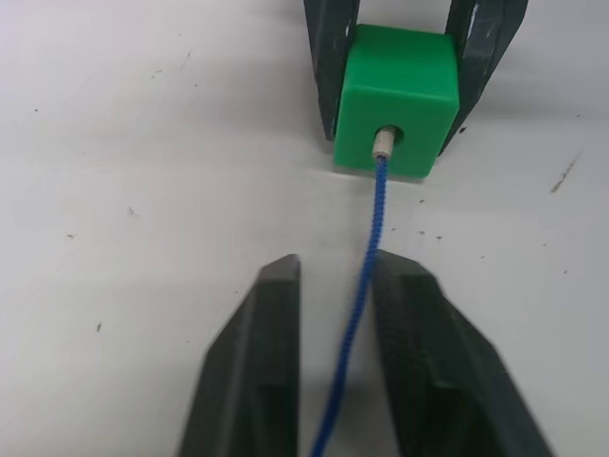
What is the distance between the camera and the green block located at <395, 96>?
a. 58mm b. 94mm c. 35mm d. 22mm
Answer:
b
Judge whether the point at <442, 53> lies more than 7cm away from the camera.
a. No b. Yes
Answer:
b
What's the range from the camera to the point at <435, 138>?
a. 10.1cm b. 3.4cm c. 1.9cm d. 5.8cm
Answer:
a
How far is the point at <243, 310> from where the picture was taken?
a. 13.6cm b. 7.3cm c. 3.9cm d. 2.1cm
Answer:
b
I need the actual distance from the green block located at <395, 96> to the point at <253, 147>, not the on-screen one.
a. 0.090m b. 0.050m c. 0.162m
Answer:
b
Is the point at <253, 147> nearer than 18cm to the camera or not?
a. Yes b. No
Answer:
a
